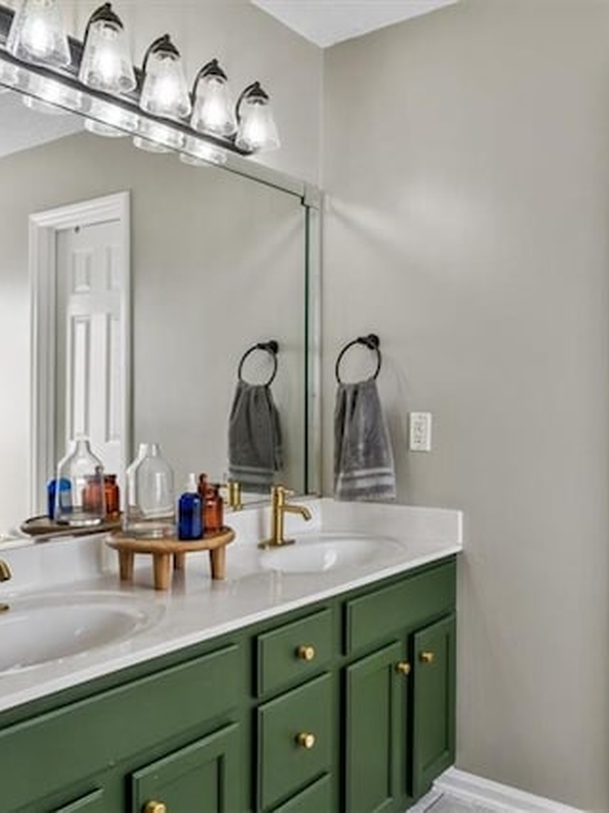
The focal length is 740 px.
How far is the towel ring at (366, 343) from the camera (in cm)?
245.1
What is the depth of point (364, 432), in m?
2.332
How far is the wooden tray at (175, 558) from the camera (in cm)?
168.3
